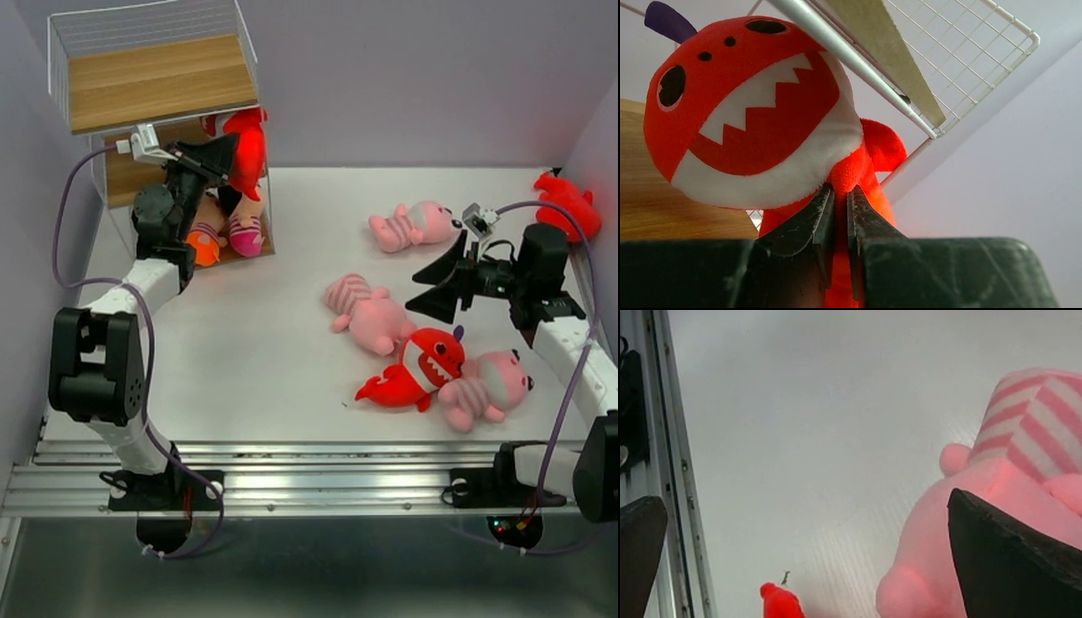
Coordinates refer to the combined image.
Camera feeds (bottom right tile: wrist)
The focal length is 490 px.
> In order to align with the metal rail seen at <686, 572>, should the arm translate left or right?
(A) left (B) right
(A) left
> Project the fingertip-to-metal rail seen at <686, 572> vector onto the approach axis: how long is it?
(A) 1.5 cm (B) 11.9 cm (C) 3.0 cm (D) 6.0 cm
(B) 11.9 cm
